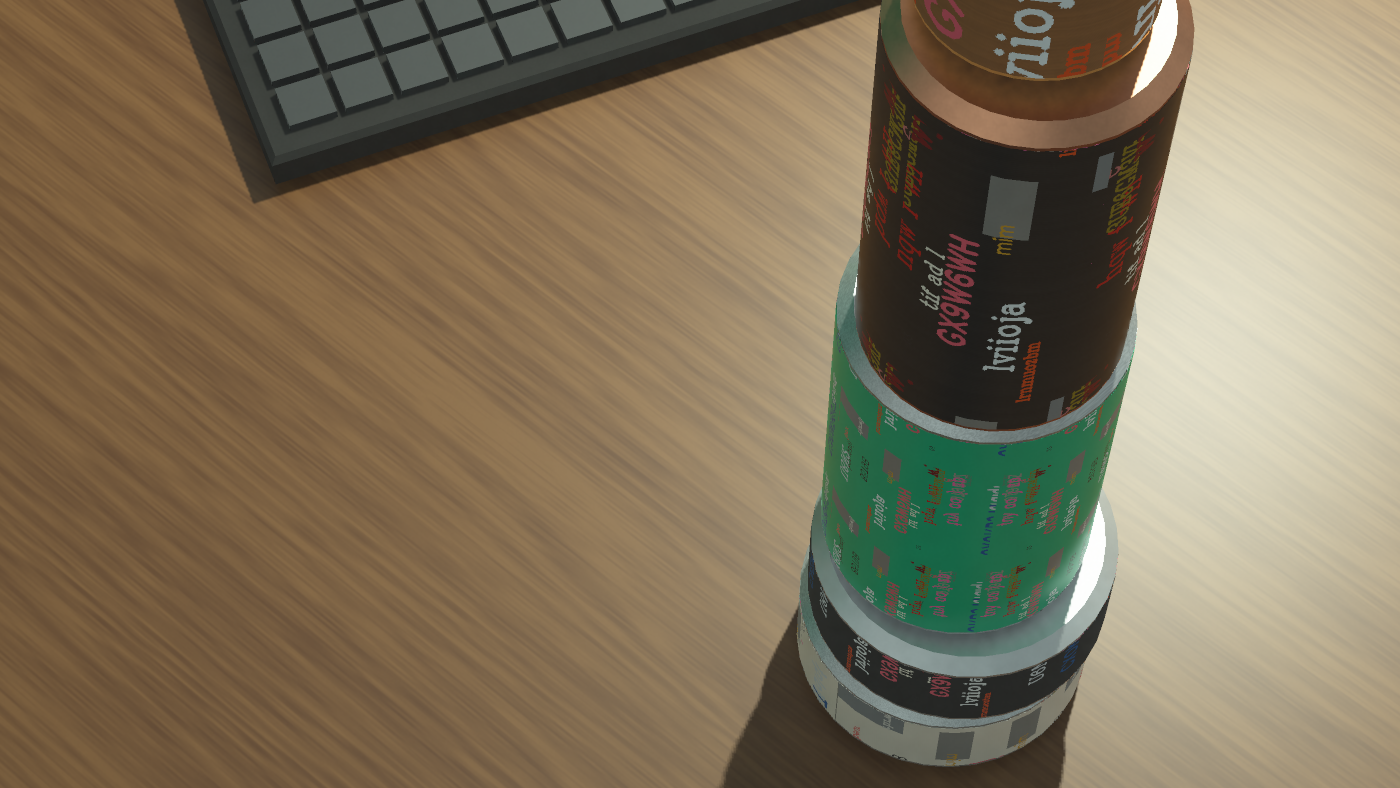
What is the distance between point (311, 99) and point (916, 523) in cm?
30.4

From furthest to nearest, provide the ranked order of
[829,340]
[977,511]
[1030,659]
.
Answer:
1. [829,340]
2. [1030,659]
3. [977,511]

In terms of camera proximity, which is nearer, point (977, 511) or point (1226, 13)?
point (977, 511)

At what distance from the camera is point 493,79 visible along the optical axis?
97.8 centimetres

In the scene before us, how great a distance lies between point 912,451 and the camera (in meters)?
0.733

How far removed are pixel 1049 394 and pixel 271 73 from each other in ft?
1.204

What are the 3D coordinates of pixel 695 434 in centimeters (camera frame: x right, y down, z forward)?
(-0.1, 1.2, 92.5)

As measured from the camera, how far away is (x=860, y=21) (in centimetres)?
100.8

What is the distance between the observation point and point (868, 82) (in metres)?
0.995

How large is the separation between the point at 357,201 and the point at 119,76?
9.6 centimetres

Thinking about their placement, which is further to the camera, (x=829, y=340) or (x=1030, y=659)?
(x=829, y=340)

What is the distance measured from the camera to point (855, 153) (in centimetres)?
98.0

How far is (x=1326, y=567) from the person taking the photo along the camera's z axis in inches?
35.48

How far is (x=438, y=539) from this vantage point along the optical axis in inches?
35.65

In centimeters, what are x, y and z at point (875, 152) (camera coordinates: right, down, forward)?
(3.9, -5.3, 65.9)

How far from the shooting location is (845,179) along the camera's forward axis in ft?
3.197

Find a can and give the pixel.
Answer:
(1009, 221)

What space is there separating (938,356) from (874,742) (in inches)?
7.97
